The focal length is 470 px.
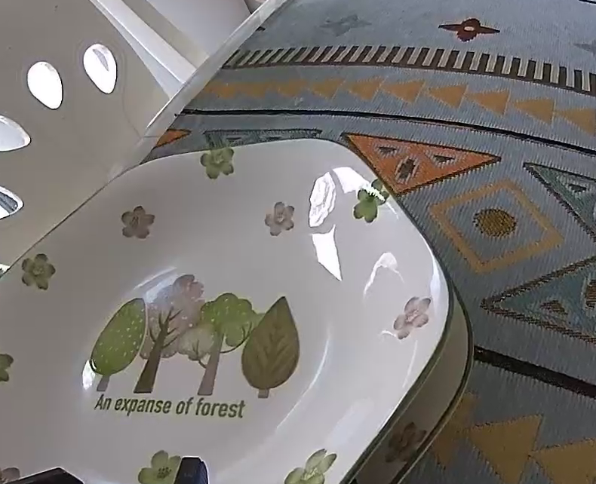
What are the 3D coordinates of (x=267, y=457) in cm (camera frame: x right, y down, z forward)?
(-0.8, 6.1, 12.2)

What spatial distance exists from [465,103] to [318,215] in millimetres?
132

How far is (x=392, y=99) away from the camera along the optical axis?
257mm

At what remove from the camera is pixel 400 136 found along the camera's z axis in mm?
234

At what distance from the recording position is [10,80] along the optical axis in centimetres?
31.7

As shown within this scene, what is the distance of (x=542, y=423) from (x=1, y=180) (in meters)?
0.381

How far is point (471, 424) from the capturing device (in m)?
0.138

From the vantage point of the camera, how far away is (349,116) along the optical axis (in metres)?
0.256

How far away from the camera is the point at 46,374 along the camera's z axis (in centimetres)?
16.2

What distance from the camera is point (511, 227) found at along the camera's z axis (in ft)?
0.599

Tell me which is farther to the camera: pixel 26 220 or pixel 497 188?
pixel 26 220

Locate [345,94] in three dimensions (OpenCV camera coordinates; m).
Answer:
(0.029, -0.091, 0.272)

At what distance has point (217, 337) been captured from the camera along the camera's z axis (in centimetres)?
15.8

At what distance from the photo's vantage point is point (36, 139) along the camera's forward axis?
1.109 ft

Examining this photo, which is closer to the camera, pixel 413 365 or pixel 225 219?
pixel 413 365

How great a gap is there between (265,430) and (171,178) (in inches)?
4.71

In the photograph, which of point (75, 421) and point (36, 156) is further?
point (36, 156)

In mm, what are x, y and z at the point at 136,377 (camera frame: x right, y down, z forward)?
(-59, 48, 158)

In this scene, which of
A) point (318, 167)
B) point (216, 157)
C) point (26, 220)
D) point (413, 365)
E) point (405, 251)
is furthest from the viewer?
point (26, 220)

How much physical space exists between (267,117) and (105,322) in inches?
6.25

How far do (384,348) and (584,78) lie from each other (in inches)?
9.01

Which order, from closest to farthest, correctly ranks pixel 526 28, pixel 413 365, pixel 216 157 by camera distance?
pixel 413 365 < pixel 216 157 < pixel 526 28

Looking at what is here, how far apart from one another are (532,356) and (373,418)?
0.259 ft
